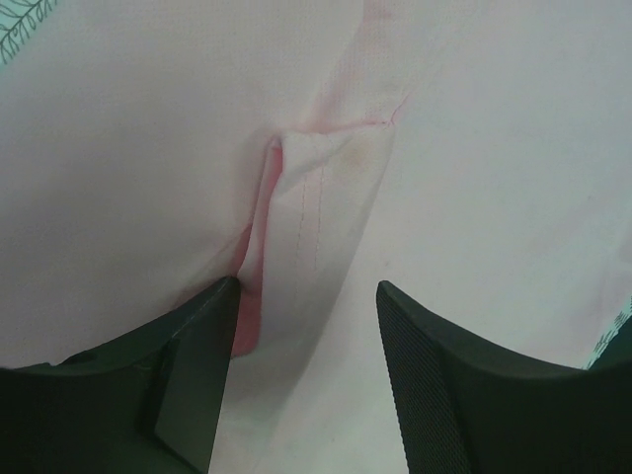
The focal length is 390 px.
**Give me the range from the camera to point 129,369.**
About 2.5 inches.

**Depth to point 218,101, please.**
About 5.2 inches.

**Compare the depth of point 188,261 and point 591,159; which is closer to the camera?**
Point 188,261.

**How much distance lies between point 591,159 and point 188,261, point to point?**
About 9.2 inches.

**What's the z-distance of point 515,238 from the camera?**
About 8.6 inches.

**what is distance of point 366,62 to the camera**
About 5.9 inches.

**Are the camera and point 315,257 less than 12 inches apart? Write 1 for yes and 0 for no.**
1

